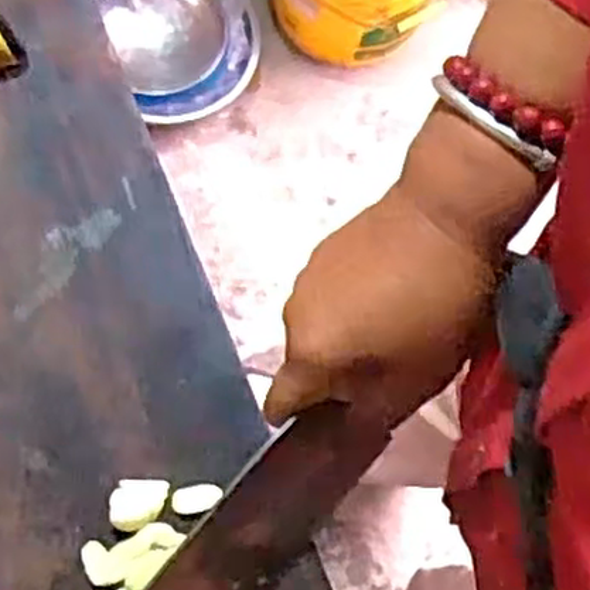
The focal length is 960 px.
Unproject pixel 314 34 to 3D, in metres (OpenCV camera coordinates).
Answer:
(0.028, -0.379, 1.394)

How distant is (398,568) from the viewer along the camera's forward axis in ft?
4.001

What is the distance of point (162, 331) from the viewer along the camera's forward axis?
0.516 meters

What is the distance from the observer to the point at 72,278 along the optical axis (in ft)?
1.679

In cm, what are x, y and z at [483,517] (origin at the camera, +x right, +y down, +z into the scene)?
(7.3, 8.6, 38.0)

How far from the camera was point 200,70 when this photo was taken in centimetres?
138.7

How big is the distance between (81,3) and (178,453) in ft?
0.883

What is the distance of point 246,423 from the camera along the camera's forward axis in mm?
502

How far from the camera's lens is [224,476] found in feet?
1.615

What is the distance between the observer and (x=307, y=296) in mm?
403

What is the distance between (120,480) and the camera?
49.0 centimetres

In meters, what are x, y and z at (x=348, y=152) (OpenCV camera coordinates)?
(0.078, -0.211, 1.420)

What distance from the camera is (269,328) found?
4.314 ft

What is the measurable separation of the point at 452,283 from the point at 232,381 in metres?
0.171

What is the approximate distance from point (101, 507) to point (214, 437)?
0.067m

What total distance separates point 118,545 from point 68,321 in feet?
0.390
